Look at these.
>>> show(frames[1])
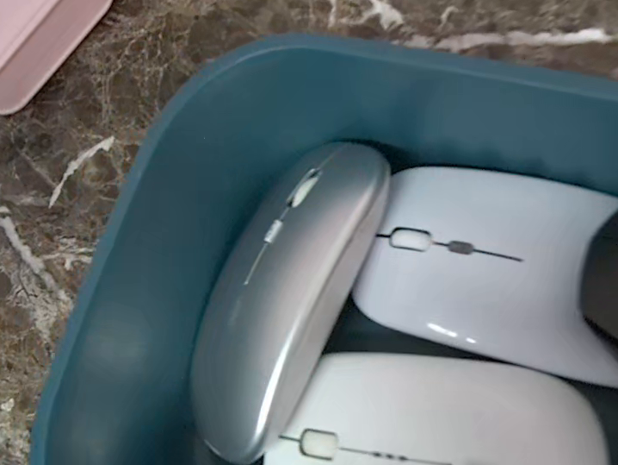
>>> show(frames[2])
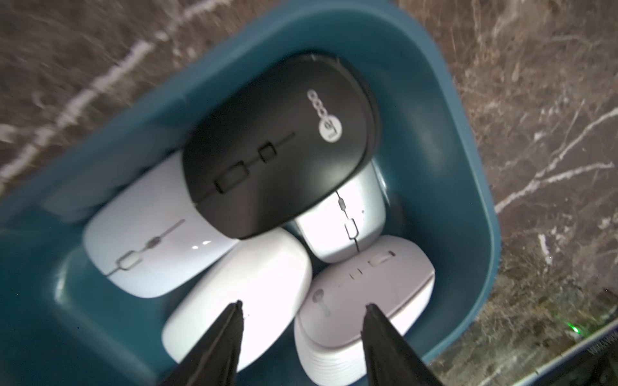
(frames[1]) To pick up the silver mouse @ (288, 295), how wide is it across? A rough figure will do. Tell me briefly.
Probably around 45mm.
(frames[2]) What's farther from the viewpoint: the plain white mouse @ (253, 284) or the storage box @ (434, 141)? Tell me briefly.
My answer is the plain white mouse.
